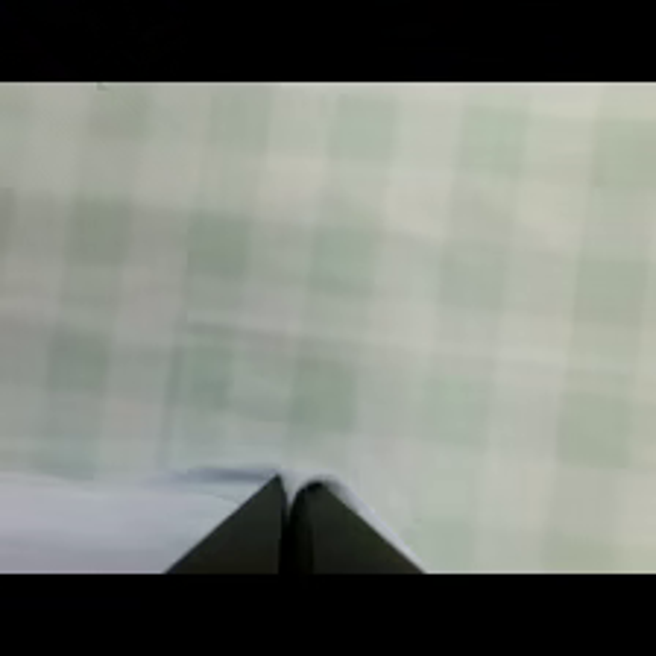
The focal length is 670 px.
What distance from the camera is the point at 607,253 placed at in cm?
38.9

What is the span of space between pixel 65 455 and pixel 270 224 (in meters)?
0.190

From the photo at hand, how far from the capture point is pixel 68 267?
42.2 centimetres

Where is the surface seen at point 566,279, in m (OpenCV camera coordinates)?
(0.164, -0.050, 0.391)

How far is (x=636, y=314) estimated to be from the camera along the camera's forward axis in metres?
0.386

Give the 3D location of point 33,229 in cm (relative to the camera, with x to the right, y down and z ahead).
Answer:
(-15.9, -8.6, 42.6)

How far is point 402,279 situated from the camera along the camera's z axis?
401 mm

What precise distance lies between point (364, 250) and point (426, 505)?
0.155 metres

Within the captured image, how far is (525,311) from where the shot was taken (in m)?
0.392

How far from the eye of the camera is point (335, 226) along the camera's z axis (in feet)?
1.335

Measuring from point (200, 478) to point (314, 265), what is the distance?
14.7 centimetres

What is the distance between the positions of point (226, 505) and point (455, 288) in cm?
18.7

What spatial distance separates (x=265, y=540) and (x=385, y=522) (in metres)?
0.258

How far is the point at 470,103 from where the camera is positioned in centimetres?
40.2

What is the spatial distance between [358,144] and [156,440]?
0.715 ft

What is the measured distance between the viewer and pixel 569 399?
0.386m

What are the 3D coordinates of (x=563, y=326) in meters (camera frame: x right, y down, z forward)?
(0.162, -0.022, 0.389)

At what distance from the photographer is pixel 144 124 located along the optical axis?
0.422 meters
